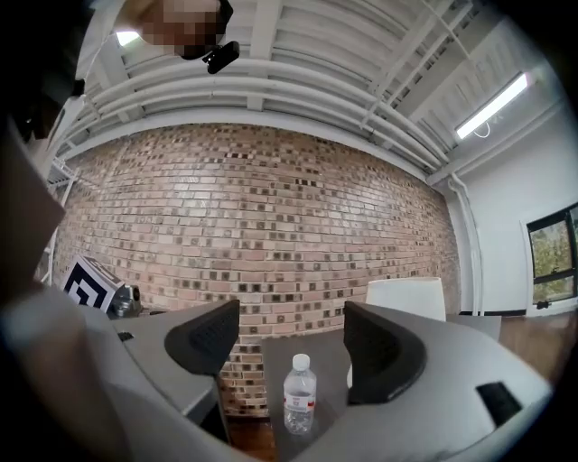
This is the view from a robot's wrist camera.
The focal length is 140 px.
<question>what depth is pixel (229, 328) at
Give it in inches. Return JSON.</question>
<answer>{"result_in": 2.8}</answer>
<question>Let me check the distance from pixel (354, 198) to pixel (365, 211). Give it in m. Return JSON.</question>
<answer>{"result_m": 0.148}</answer>
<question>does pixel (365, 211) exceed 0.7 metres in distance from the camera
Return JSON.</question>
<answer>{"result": true}</answer>
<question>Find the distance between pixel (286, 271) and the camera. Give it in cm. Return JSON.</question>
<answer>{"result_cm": 78.5}</answer>
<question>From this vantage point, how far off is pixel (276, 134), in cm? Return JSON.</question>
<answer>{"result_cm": 105.9}</answer>
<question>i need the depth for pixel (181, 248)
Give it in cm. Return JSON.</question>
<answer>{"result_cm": 66.7}</answer>
